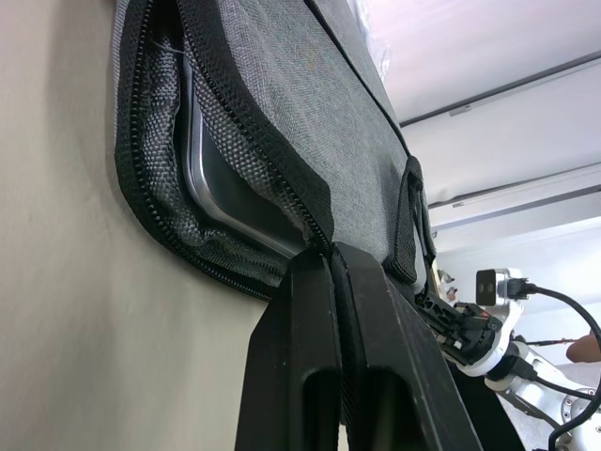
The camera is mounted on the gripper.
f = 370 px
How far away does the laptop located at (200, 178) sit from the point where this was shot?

The camera's distance to the laptop located at (200, 178) comes out to 9.4cm.

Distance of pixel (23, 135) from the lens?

The range from the camera to pixel (23, 135) is 7.9cm.

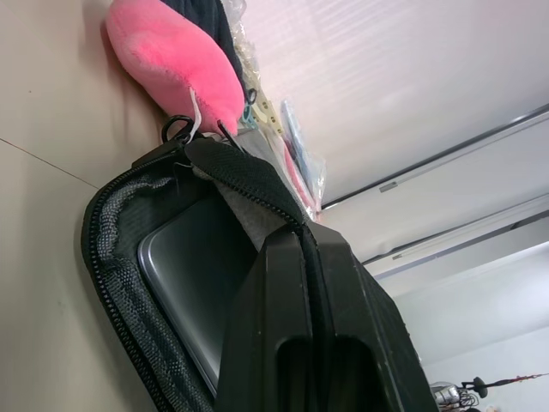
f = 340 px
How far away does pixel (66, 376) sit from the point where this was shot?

The camera's distance to pixel (66, 376) comes out to 10.2cm.

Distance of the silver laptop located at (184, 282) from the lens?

The range from the camera to the silver laptop located at (184, 282) is 12.4cm.

